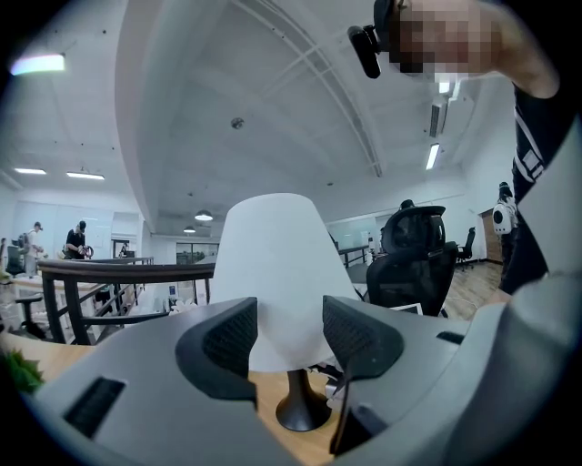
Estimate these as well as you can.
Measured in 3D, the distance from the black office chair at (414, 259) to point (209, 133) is 3.88 m.
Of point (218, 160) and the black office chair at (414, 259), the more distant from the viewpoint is point (218, 160).
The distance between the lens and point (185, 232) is 5.71 m.
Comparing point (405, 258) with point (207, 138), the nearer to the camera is point (405, 258).
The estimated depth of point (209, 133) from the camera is 2.46 m.
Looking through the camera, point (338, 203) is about 5.49 m away.
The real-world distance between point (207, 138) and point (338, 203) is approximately 4.98 m.
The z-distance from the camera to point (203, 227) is 6.24 m.
